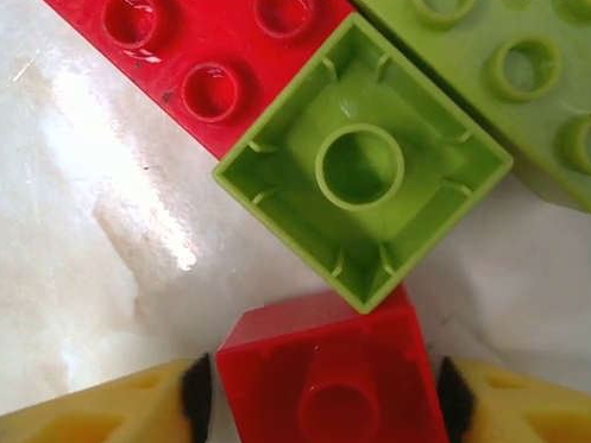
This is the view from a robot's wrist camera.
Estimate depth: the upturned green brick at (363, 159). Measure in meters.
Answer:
~0.08 m
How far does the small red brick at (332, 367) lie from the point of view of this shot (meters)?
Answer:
~0.07 m
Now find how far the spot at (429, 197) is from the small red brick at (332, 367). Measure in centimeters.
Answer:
~3 cm
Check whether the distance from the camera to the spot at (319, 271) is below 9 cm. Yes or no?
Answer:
Yes
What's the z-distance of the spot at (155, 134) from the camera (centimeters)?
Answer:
~9 cm
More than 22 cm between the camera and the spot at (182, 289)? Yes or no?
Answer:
No
